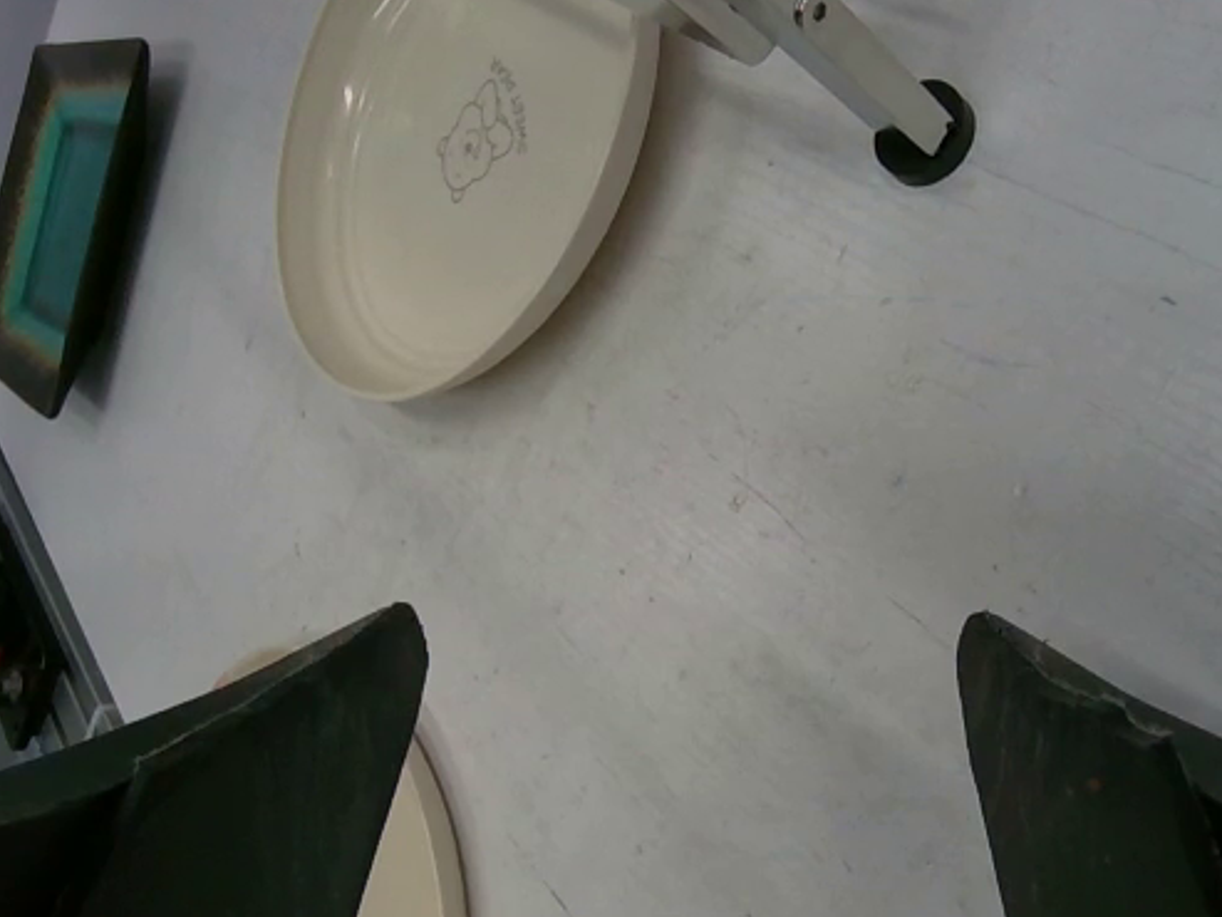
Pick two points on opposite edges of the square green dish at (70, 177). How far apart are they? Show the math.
Real size ≈ 21.3 cm
Opposite edges: (22, 396), (102, 44)
Size in the image = √((102 − 22)² + (396 − 44)²) = 361 px
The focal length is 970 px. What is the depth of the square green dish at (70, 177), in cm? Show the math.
Depth = focal length × real size / size in the image = 970 × 21.3 / 361 = 57.2 cm
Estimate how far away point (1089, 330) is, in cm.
20.5
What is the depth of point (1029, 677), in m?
0.117
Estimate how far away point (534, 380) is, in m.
0.315
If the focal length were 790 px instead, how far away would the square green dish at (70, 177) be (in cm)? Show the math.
Depth = focal length × real size / size in the image = 790 × 21.3 / 361 = 46.6 cm
